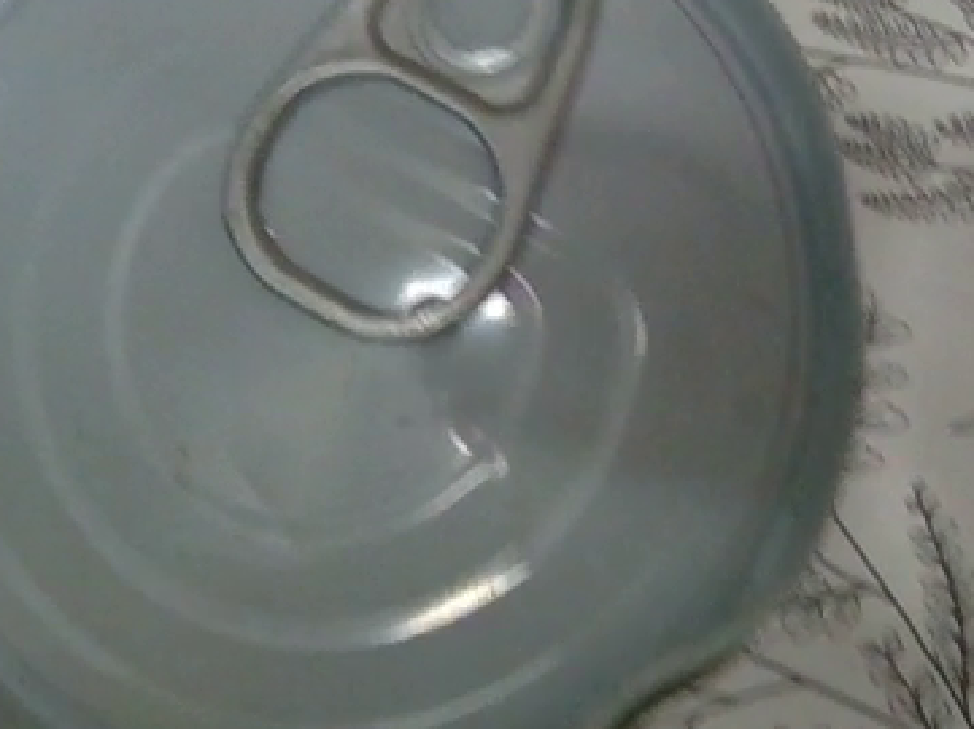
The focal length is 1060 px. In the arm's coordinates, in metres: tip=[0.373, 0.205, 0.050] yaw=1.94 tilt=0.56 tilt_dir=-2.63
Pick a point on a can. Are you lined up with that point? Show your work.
Can: pixel (327, 341)
Spot straight below the gripper: (628, 662)
Offset right in the picture ~ -0.018 m
Offset up in the picture ~ 0.027 m
Picture right, in the arm's axes = (cos(yaw), sin(yaw)) = (cos(1.94), sin(1.94)) = (-0.361, 0.933)
Picture up, in the arm's axes = (-sin(yaw), cos(yaw)) = (-0.933, -0.361)
Move = offset right * picture right + offset up * picture up = -0.018 * (-0.361, 0.933) + 0.027 * (-0.933, -0.361) = (-0.019, -0.027) m
Target = tip + move = (0.373, 0.205) + (-0.019, -0.027) = (0.354, 0.178) m
Length of the move = sqrt((-0.019)**2 + (-0.027)**2) = 0.033 m
Lined up (within 0.02 m)? 0.033 >= 0.02, so no
